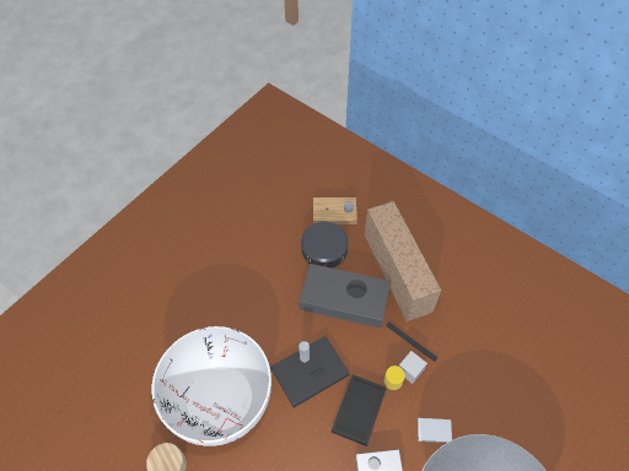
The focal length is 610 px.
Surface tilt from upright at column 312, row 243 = 90 degrees
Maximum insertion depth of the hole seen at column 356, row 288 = 1.2 inches
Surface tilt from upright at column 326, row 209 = 90 degrees
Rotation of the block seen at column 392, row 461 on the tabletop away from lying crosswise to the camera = 6 degrees
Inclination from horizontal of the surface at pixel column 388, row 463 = 0 degrees
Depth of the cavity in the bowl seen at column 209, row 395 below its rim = 3.2 inches
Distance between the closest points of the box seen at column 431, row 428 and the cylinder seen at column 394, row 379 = 2.2 inches
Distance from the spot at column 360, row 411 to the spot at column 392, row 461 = 3.6 inches
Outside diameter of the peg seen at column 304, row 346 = 0.6 inches
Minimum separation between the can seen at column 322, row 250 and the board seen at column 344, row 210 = 0.5 inches
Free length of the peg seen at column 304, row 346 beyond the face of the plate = 2.0 inches
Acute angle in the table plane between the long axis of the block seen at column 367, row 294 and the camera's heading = 75 degrees
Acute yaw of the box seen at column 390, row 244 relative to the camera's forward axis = 20 degrees
